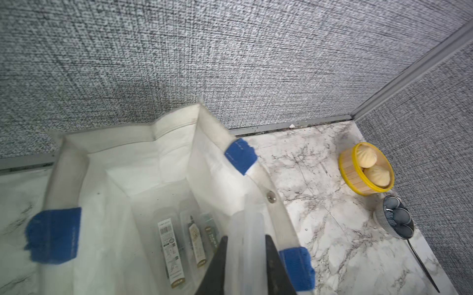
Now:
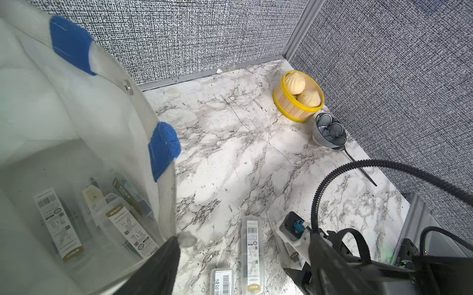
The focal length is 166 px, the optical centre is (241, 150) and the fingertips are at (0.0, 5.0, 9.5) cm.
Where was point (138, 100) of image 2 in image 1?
[277, 209]
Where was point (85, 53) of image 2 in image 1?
[247, 164]
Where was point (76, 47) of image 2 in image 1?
[244, 160]
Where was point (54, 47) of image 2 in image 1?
[226, 152]
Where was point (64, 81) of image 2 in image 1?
[214, 164]
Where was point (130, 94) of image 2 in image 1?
[271, 202]
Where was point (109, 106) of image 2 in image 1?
[239, 189]
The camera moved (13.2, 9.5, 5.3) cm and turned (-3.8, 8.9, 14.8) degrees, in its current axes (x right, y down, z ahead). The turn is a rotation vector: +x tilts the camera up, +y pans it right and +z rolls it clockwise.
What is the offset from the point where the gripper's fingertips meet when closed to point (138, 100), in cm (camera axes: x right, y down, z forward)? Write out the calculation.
Match in image 1: (277, 209)
Lens distortion: small
With the camera's turn undone = (277, 209) rotated by (3.8, -8.9, -14.8) degrees = (262, 188)
Disparity in x = 262 - 138 = 124 px
Pixels from centre = 262 - 241 = 21 px
Depth = (focal length · move right - pixels from centre · move ahead) / disparity = (166 · 13.2 - 21 · 5.3) / 124 = (2191.2 - 111.3) / 124 = 2079.9 / 124 = 16.8 cm
Right of the camera ≈ -10.5 cm
Down from the camera ≈ -4.7 cm
From the fingertips = (right, down, depth) - fingertips = (-10.5, -4.7, 16.8) - (0.0, 5.0, 9.5) = (-10.5, -9.7, 7.3) cm
Is that point where the fingertips would close? no
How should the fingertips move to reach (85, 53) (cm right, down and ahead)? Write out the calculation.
Match in image 1: (247, 164)
Lens distortion: small
With the camera's turn undone = (247, 164) rotated by (3.8, -8.9, -14.8) degrees = (223, 154)
Disparity in x = 223 - 85 = 138 px
Pixels from centre = 223 - 241 = -18 px
Depth = (focal length · move right - pixels from centre · move ahead) / disparity = (166 · 13.2 - (-18) · 5.3) / 138 = (2191.2 - (-95.4)) / 138 = 2286.6 / 138 = 16.6 cm
Right of the camera ≈ -15.7 cm
Down from the camera ≈ -9.1 cm
From the fingertips = (right, down, depth) - fingertips = (-15.7, -9.1, 16.6) - (0.0, 5.0, 9.5) = (-15.7, -14.1, 7.1) cm
Is that point where the fingertips would close? no
